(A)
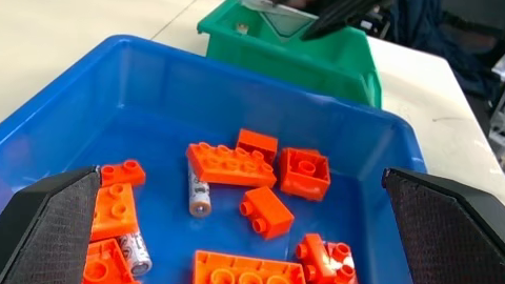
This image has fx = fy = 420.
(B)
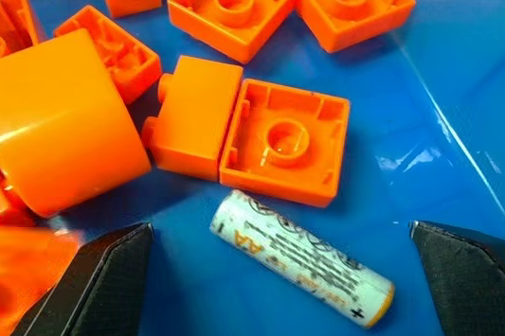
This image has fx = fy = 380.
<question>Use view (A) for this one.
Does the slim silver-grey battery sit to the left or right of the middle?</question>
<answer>left</answer>
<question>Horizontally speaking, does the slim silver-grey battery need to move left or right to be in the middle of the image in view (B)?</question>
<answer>left</answer>
